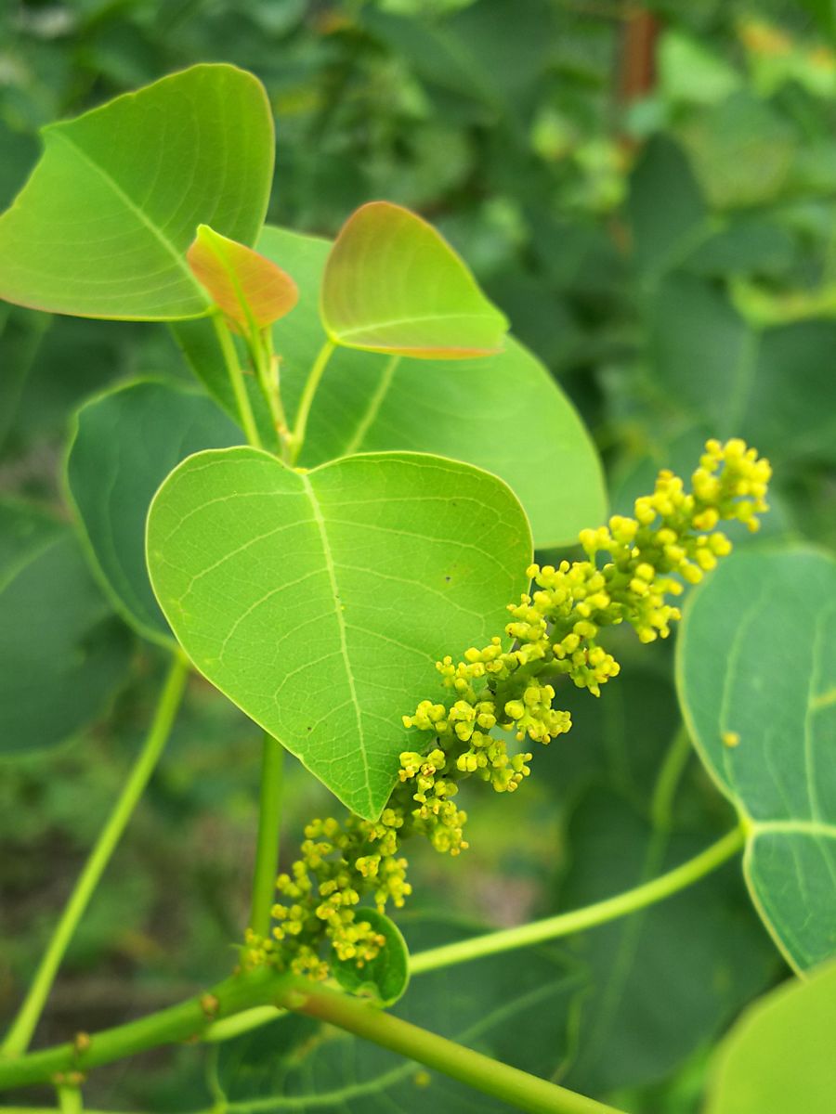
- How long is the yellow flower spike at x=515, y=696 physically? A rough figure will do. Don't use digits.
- Three inches
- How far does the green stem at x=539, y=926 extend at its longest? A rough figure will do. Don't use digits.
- Three inches
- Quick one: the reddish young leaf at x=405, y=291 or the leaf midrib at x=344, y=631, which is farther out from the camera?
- The reddish young leaf
